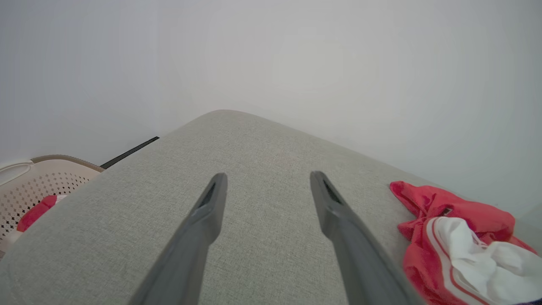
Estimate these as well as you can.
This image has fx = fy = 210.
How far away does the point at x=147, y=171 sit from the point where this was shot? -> 11.4 inches
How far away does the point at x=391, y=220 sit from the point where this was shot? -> 12.2 inches
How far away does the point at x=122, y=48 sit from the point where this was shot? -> 23.5 inches
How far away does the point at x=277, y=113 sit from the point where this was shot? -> 27.9 inches
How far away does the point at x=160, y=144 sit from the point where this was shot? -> 13.9 inches
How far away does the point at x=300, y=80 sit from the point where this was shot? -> 25.1 inches
